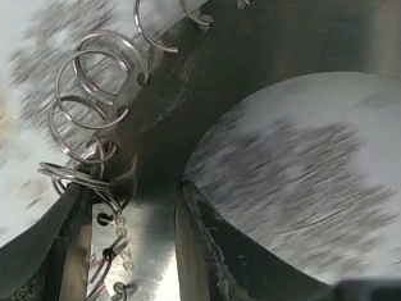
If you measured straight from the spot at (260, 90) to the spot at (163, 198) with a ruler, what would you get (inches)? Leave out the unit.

1.6

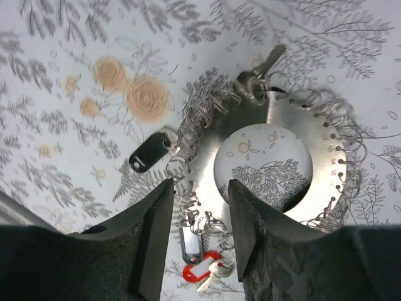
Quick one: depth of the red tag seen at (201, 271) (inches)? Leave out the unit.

10.1

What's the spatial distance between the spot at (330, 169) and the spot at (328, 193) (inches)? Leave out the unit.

0.9

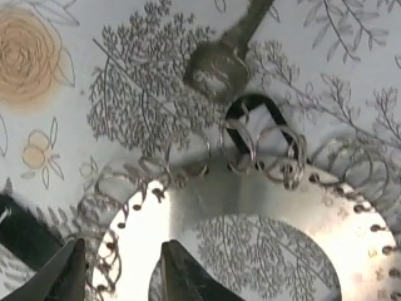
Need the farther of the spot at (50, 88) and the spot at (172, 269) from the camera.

spot at (50, 88)

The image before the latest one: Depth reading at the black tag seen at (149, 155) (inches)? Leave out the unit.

9.1

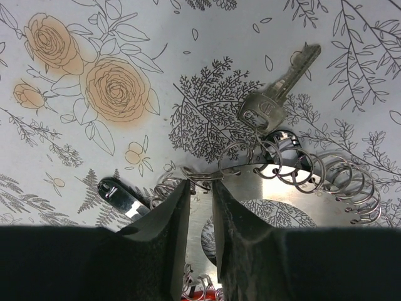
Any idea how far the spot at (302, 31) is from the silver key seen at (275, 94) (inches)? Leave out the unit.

1.2

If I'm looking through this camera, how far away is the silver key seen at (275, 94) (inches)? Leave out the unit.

5.2

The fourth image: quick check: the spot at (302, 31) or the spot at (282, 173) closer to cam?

spot at (302, 31)

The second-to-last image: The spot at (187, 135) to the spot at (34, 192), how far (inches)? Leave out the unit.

2.9

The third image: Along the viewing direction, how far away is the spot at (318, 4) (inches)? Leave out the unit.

7.7

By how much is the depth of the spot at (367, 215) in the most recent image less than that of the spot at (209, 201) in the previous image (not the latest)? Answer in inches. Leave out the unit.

2.1

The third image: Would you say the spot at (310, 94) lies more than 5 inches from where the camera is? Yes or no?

yes

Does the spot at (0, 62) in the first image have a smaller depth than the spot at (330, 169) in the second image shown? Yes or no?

yes

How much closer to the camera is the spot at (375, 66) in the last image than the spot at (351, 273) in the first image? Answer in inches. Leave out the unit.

1.3

